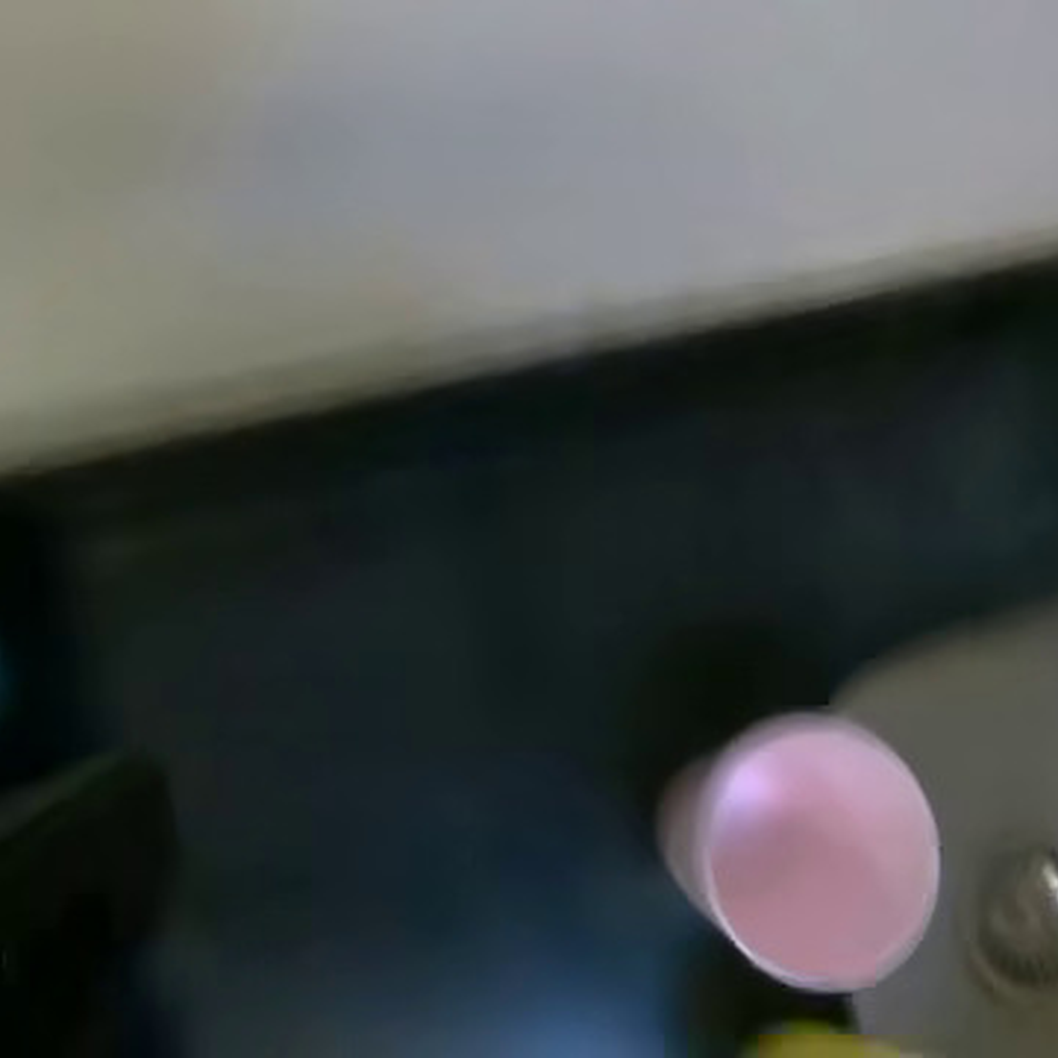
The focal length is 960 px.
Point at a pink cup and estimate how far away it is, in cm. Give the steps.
Location: (800, 836)
Edge pixels: (725, 934), (898, 762)
Span in pixels = sqrt((898 - 725)**2 + (934 - 762)**2) = 244 px
Physical span ~ 7.2 cm
Distance from the camera = focal length * physical span / span in pixels = 960 * 7.2 / 244 = 28.3 cm
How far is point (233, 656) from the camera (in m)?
0.327
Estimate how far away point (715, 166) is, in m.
0.273
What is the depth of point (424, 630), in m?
0.346
